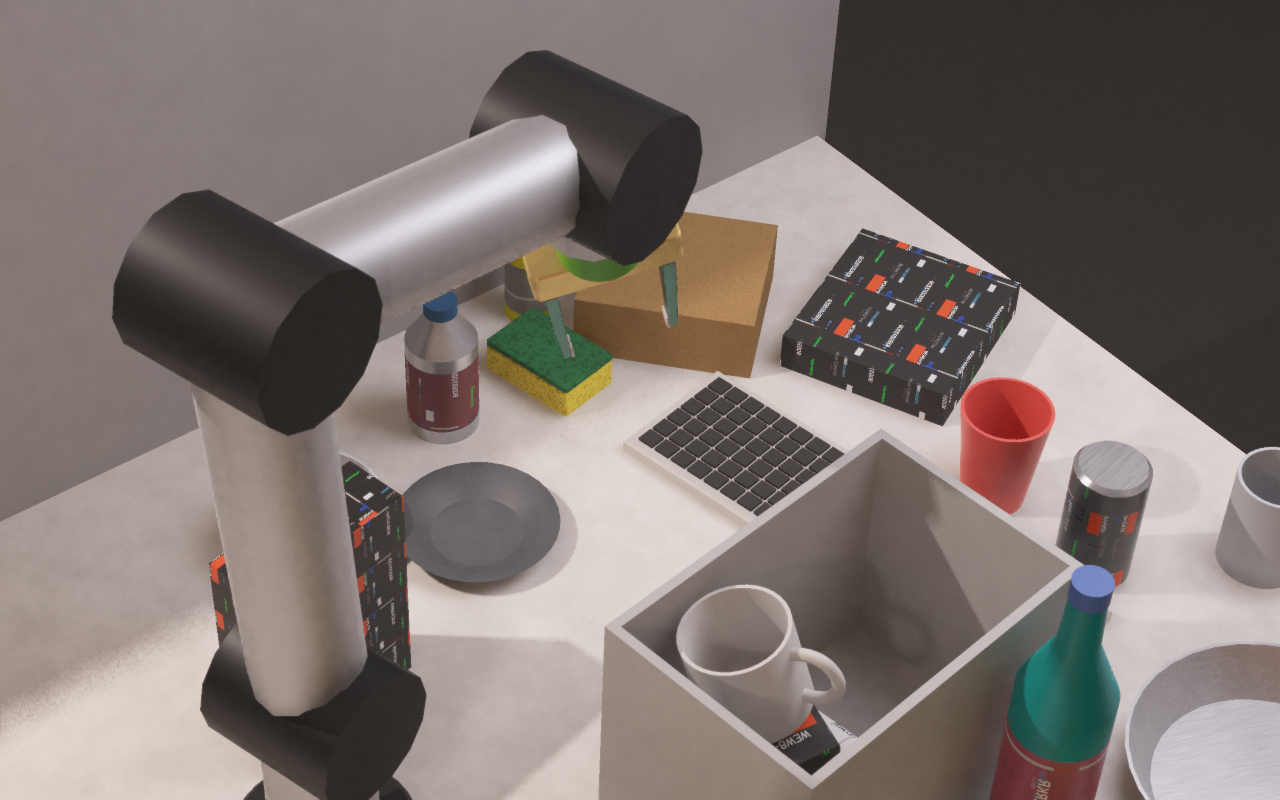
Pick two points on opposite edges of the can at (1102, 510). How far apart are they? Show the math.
True span ≈ 6.5 cm
Edges: (1065, 501), (1141, 520)
Apparent span = √((1141 - 1065)² + (520 - 501)²) = 78 px
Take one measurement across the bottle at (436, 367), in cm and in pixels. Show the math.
True span ≈ 6.4 cm
Edges: (405, 369), (478, 366)
Apparent span = √((478 - 405)² + (369 - 366)²) = 73 px
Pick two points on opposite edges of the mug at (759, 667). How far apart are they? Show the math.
True span ≈ 11.7 cm
Edges: (702, 597), (802, 721)
Apparent span = √((802 - 702)² + (721 - 597)²) = 159 px
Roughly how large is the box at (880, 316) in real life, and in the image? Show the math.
True span ≈ 17.1 cm
Edges: (814, 292), (986, 356)
Apparent span = √((986 - 814)² + (356 - 292)²) = 184 px
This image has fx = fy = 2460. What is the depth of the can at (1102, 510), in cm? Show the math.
Distance = focal length × true span / apparent span = 2460 × 6.5 / 78 = 205.0 cm
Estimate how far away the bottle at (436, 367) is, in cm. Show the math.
Distance = focal length × true span / apparent span = 2460 × 6.4 / 73 = 215.7 cm
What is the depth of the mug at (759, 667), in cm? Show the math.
Distance = focal length × true span / apparent span = 2460 × 11.7 / 159 = 181.0 cm
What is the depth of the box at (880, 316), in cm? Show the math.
Distance = focal length × true span / apparent span = 2460 × 17.1 / 184 = 228.6 cm
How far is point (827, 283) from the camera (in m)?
2.313
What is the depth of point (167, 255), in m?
1.426
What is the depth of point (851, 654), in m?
2.025
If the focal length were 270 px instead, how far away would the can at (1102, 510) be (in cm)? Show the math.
Distance = focal length × true span / apparent span = 270 × 6.5 / 78 = 22.5 cm
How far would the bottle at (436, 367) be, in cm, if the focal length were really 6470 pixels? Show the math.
Distance = focal length × true span / apparent span = 6470 × 6.4 / 73 = 567.2 cm
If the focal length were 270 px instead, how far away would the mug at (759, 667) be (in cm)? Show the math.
Distance = focal length × true span / apparent span = 270 × 11.7 / 159 = 19.9 cm
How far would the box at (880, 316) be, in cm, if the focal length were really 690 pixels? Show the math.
Distance = focal length × true span / apparent span = 690 × 17.1 / 184 = 64.1 cm
